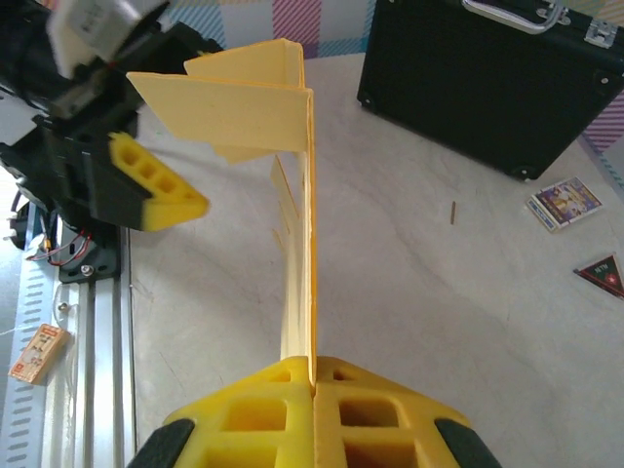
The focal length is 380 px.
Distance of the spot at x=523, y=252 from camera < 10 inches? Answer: No
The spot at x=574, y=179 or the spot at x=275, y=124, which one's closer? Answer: The spot at x=275, y=124
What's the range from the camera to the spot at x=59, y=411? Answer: 15.8 inches
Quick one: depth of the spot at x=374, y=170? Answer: 22.6 inches
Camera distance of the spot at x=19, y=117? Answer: 14.9 inches
